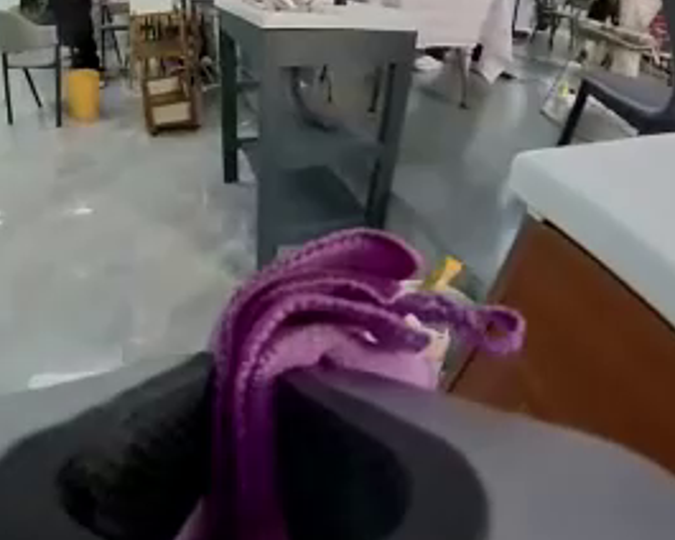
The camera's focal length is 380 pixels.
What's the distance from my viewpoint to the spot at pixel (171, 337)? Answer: 1.03 meters
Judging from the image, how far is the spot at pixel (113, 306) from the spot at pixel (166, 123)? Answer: 1.33 meters
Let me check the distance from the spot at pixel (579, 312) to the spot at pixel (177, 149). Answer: 1.99 meters
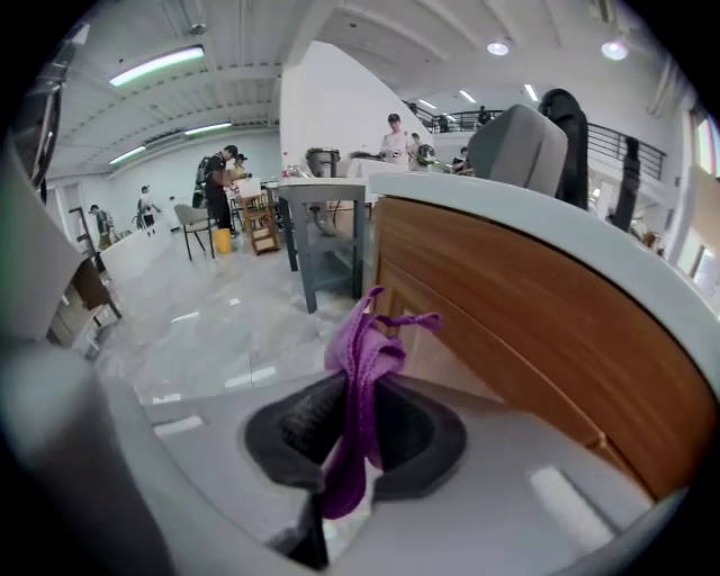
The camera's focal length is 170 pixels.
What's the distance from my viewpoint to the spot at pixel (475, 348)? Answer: 0.15 meters
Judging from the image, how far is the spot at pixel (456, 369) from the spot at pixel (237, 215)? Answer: 4.08 meters
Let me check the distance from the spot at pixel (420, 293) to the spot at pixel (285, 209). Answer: 1.46 meters
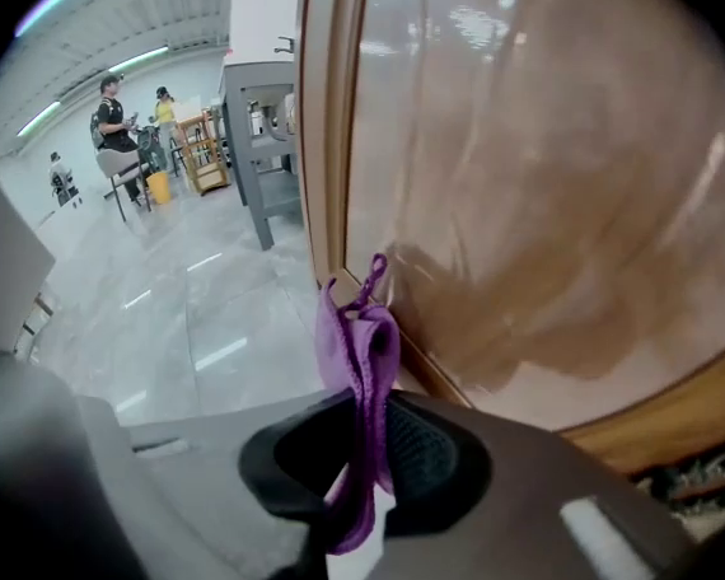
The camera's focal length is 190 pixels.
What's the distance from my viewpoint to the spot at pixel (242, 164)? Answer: 0.60 meters
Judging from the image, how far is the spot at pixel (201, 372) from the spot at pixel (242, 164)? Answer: 0.76 meters
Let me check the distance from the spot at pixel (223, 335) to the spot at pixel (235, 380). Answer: 0.18 meters
